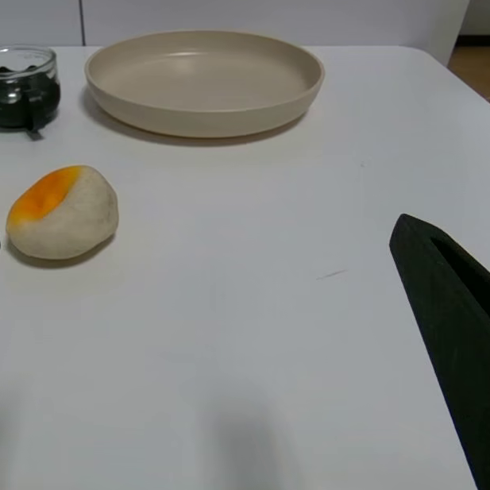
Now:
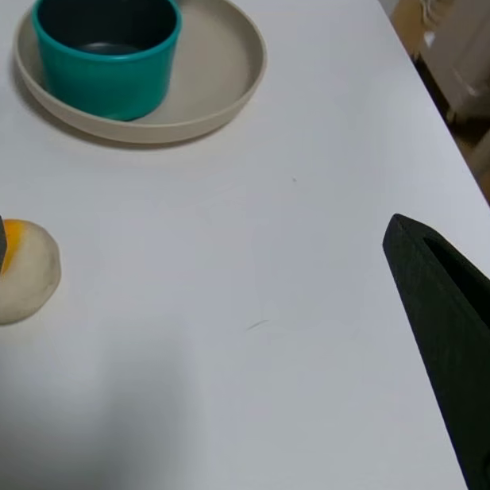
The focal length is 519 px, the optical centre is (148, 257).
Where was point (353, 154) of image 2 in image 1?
[426, 147]
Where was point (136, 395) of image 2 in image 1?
[202, 332]
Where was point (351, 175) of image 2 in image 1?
[426, 161]
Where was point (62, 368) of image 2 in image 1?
[117, 306]
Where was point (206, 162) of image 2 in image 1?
[270, 153]
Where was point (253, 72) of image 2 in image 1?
[311, 84]
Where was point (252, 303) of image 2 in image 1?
[332, 257]
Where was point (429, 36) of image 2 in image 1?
hidden
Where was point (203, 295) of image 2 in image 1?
[275, 249]
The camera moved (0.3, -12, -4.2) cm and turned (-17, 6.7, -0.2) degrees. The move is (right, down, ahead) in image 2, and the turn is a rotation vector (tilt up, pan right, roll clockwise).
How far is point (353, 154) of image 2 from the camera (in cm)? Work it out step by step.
In image 1: (426, 147)
Lens distortion: small
With the camera's turn undone = (426, 147) rotated by (17, -6.7, 0.2) degrees = (379, -17)
Parallax in y = -17 - 154 = -171 px
Pixels from centre = -17 - 257 = -274 px
Depth = (focal length · move down - pixels from centre · move ahead) / parallax = (519 · (-12) - (-274) · (-4.2)) / (-171) = (-6228 - 1150.8) / (-171) = -7378.8 / (-171) = 43.2 cm
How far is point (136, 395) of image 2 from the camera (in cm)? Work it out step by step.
In image 1: (202, 332)
Lens distortion: small
With the camera's turn undone = (202, 332) rotated by (17, -6.7, 0.2) degrees = (141, 177)
Parallax in y = 177 - 395 = -218 px
Pixels from centre = 177 - 257 = -80 px
Depth = (focal length · move down - pixels from centre · move ahead) / parallax = (519 · (-12) - (-80) · (-4.2)) / (-218) = (-6228 - 336) / (-218) = -6564 / (-218) = 30.1 cm
